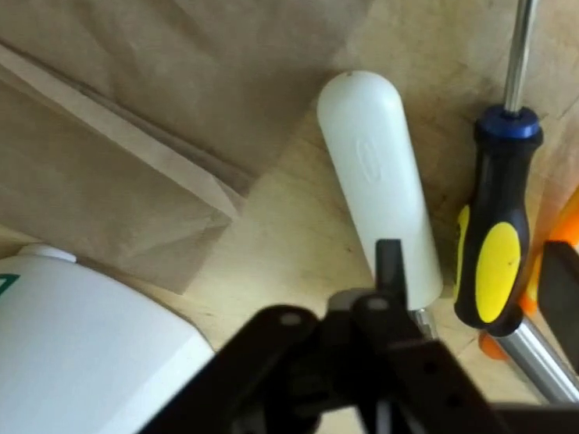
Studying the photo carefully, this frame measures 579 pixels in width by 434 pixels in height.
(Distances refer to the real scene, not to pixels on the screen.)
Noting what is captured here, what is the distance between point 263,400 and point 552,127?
0.15 meters

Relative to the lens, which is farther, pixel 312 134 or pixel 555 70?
pixel 312 134

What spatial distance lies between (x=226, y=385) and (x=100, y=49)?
0.14 metres

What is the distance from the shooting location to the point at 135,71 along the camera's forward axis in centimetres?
20.6

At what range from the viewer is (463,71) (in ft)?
0.62

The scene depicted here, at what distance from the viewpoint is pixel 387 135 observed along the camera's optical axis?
0.19 m

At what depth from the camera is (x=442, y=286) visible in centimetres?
25.0

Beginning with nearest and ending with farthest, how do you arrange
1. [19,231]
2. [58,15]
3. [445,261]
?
[58,15] → [445,261] → [19,231]

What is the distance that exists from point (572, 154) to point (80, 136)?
18.5 centimetres

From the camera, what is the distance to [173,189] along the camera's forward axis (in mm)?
236

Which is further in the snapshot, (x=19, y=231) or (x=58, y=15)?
(x=19, y=231)

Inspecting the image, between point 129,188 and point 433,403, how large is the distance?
180 mm

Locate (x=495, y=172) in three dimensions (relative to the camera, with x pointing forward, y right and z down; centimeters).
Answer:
(18.8, 7.0, -1.5)

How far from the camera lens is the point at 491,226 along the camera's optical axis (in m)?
0.20

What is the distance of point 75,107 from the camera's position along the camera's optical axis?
0.21 metres

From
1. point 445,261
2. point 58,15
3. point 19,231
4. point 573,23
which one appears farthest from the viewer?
point 19,231

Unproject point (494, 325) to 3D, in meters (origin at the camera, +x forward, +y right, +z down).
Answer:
(0.225, 0.083, 0.044)

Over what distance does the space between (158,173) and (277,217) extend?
0.05 meters

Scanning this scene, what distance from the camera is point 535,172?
8.27 inches

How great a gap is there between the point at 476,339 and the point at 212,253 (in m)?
0.13

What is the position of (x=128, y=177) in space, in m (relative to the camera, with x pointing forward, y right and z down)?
(0.236, -0.062, -0.016)

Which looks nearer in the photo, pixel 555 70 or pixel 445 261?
pixel 555 70

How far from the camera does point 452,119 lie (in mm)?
201
